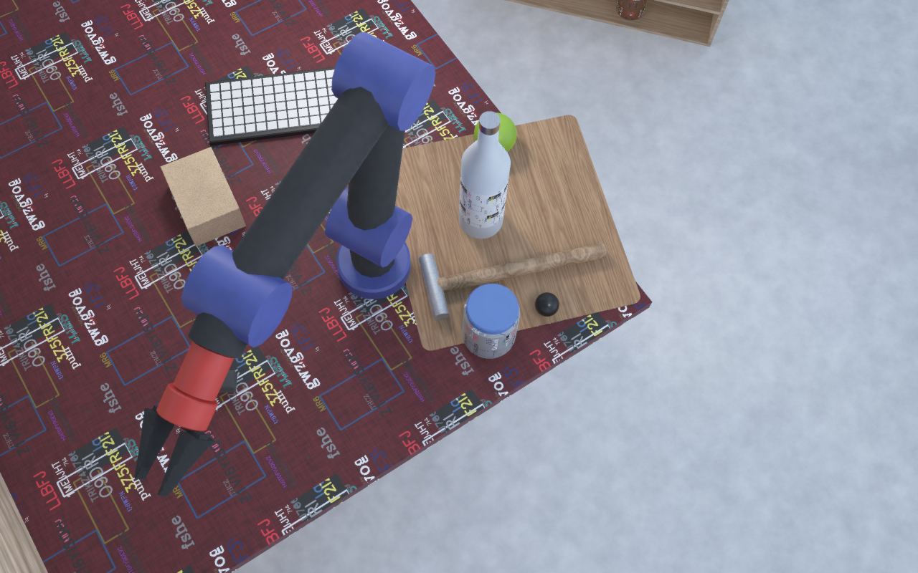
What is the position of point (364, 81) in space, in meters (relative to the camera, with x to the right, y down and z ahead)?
(-0.118, -0.257, 1.214)

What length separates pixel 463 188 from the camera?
5.038 feet

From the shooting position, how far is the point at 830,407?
2.398m

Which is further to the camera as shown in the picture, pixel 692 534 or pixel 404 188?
pixel 692 534

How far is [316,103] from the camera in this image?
5.710 feet

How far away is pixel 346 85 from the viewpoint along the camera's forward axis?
1.226 meters

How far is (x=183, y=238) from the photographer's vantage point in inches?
64.67

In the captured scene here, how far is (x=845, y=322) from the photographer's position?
2.493m

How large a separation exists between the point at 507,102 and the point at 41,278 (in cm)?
149.9

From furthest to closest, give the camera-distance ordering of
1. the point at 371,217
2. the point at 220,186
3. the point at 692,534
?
the point at 692,534 > the point at 220,186 > the point at 371,217

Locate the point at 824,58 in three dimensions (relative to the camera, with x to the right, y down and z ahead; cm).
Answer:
(106.6, -66.6, 283.6)

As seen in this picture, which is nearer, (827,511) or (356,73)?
(356,73)

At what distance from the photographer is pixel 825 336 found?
2.475 meters

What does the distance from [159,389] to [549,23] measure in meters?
1.790

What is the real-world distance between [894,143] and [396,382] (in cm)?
185.0

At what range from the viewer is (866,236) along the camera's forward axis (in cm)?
259.8

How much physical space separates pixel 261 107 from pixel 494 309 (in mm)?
598
